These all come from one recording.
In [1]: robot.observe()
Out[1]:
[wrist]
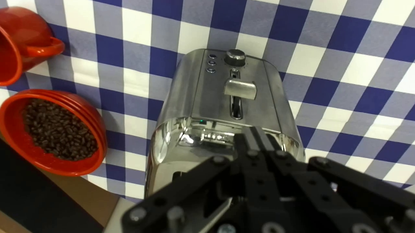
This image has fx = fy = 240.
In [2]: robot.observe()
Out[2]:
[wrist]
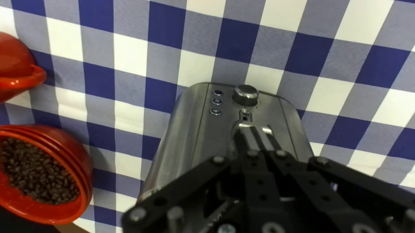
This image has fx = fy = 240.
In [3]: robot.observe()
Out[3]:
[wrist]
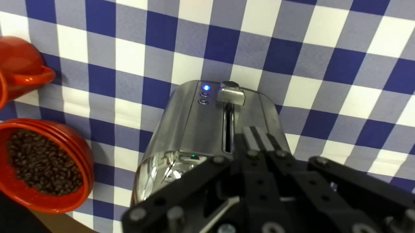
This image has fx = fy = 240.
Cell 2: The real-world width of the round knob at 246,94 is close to 0.024 meters.
